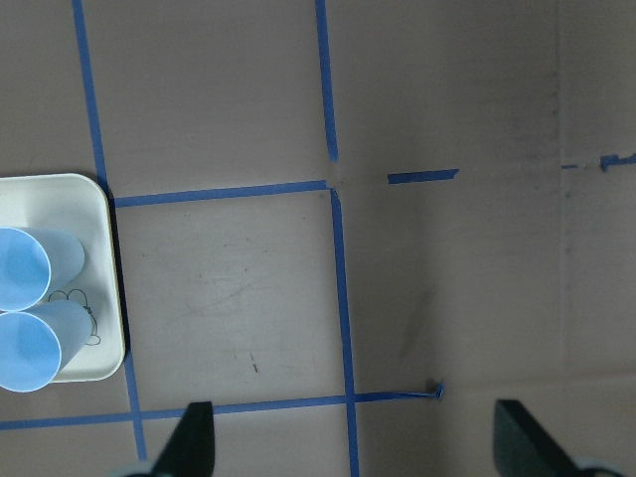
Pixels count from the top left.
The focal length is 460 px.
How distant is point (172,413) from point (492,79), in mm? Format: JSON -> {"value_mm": 498}
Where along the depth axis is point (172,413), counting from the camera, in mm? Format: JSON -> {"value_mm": 515}
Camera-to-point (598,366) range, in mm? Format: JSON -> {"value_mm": 513}
